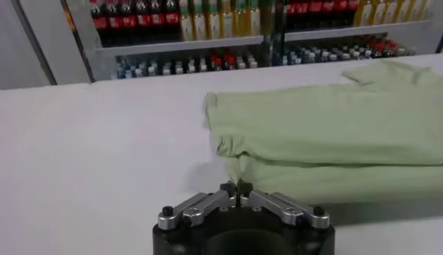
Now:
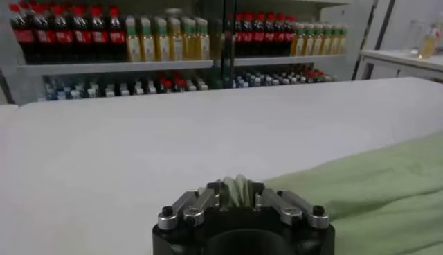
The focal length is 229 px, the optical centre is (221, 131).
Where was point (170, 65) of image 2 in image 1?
[220, 43]
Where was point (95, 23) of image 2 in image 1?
[153, 6]
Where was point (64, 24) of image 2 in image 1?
[128, 10]
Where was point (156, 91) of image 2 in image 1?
[207, 69]
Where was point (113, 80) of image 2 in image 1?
[170, 59]
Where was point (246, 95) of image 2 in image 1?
[277, 74]
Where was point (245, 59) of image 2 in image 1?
[298, 33]
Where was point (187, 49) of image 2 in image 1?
[237, 25]
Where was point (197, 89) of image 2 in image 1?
[246, 66]
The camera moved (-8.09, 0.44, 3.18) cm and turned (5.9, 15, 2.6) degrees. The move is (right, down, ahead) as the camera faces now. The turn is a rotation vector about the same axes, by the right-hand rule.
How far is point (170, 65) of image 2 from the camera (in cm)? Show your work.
In image 1: (220, 43)
Lens distortion: small
Without the rotation = (220, 43) rotated by (-5.9, -15, -2.6) degrees = (156, 68)
Shift in x = 156 − 170 = -14 px
Pixels from centre = 156 − 221 = -65 px
Depth = (focal length × move right − pixels from centre × move ahead) ÷ shift = (229 × (-8.09) − (-65) × 3.18) ÷ (-14) = (-1852.61 − (-206.7)) ÷ (-14) = -1645.91 ÷ (-14) = 117.6 cm
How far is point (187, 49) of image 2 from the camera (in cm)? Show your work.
In image 1: (237, 25)
Lens distortion: small
Without the rotation = (237, 25) rotated by (-5.9, -15, -2.6) degrees = (173, 52)
Shift in x = 173 − 187 = -14 px
Pixels from centre = 173 − 221 = -48 px
Depth = (focal length × move right − pixels from centre × move ahead) ÷ shift = (229 × (-8.09) − (-48) × 3.18) ÷ (-14) = (-1852.61 − (-152.64)) ÷ (-14) = -1699.97 ÷ (-14) = 121.4 cm
